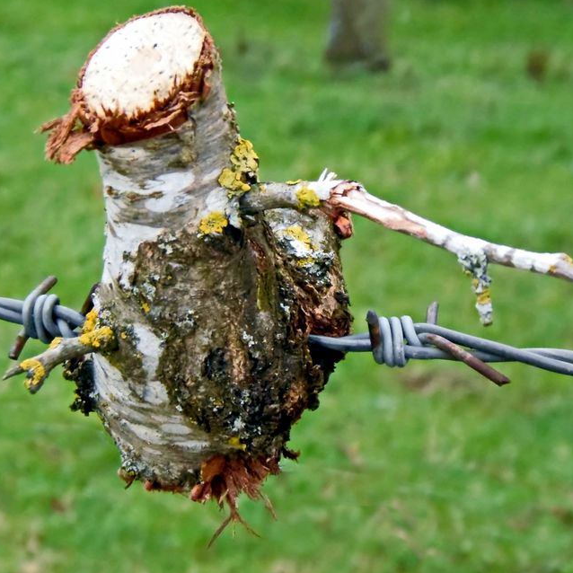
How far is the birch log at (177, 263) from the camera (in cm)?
103.6
